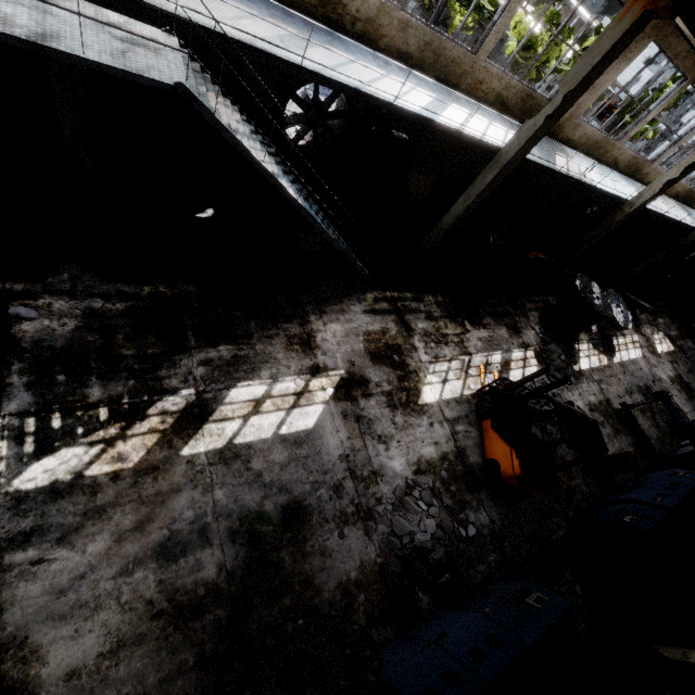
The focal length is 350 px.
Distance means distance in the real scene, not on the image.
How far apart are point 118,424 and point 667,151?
983 inches

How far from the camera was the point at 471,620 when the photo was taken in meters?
5.89

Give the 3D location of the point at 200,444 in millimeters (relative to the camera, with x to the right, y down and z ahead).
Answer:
(-2670, 1763, 6305)

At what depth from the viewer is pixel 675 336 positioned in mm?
21734

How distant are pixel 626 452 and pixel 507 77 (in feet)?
40.0

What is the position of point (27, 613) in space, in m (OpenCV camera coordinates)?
(-4.07, 3.38, 4.43)

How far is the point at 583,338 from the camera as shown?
15.6 m

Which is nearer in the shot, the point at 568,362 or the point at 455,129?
the point at 455,129

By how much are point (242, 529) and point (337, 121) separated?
1137 centimetres

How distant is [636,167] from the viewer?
57.0 feet

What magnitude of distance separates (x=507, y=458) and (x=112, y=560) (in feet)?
26.4

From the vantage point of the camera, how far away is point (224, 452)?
643 cm

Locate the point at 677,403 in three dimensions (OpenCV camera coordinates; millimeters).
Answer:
(15916, 2701, 16781)

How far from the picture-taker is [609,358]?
51.7 ft

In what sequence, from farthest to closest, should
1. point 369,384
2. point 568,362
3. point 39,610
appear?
point 568,362, point 369,384, point 39,610

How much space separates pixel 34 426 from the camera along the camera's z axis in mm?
5363

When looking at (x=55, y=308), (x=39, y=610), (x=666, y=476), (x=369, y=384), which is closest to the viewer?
(x=39, y=610)

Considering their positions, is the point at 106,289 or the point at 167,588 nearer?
the point at 167,588

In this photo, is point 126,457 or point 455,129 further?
point 455,129

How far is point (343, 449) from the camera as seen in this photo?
24.8 ft

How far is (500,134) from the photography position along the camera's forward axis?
34.7 ft

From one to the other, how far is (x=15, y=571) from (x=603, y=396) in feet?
56.7

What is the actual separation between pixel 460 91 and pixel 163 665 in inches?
587
